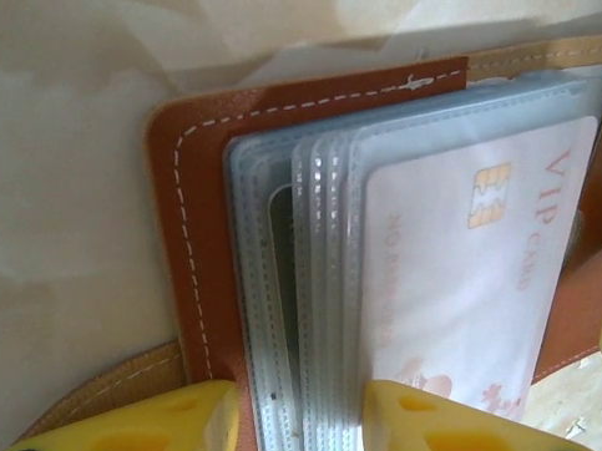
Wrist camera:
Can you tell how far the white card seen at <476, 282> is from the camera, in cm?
9.7 centimeters
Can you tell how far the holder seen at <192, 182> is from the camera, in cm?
7.2 centimeters
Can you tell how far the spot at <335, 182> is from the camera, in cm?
7.3 centimeters
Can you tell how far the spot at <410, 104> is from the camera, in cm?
8.2 centimeters
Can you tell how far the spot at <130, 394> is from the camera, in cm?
8.4 centimeters
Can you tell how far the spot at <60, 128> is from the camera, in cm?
6.3 centimeters
